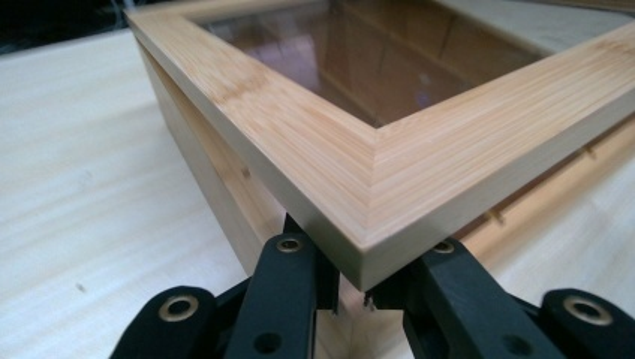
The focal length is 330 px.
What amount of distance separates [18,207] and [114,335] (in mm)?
117

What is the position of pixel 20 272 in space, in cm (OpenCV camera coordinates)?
(-16.2, 5.1, 17.5)

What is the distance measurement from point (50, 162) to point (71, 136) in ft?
0.093

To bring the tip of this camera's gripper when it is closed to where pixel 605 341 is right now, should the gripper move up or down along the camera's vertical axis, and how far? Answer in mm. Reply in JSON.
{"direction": "down", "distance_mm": 18}

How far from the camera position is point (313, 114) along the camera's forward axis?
0.092m

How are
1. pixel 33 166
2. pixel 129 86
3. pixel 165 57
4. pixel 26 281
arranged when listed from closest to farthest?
pixel 165 57 → pixel 26 281 → pixel 33 166 → pixel 129 86

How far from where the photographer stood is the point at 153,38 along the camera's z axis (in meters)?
0.167

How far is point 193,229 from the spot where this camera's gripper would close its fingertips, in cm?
12.3

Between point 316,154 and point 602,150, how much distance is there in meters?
0.141

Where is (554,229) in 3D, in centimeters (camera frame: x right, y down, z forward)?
(15.3, 3.2, 20.9)

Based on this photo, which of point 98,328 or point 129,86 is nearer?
point 98,328

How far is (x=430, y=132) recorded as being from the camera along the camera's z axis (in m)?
0.084

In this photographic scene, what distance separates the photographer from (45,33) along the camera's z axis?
1.637m

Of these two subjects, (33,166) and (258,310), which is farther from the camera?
(33,166)

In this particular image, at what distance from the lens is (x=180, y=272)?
179mm

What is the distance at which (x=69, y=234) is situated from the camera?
0.631 feet

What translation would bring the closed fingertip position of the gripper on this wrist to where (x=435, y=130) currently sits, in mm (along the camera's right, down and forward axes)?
(21, -20, -29)

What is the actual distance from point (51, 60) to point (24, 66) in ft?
0.073

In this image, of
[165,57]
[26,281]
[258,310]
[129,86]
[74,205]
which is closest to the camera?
[258,310]

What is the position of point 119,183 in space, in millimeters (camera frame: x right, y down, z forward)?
(-135, 2, 220)

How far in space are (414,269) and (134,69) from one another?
34.3 cm

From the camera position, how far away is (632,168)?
25.1 cm

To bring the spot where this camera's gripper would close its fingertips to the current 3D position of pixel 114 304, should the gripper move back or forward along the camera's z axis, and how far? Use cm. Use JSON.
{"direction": "forward", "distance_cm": 5.3}

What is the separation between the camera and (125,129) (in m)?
0.258

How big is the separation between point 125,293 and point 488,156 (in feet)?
0.599

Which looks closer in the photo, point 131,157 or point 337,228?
point 337,228

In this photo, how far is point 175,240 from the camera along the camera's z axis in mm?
193
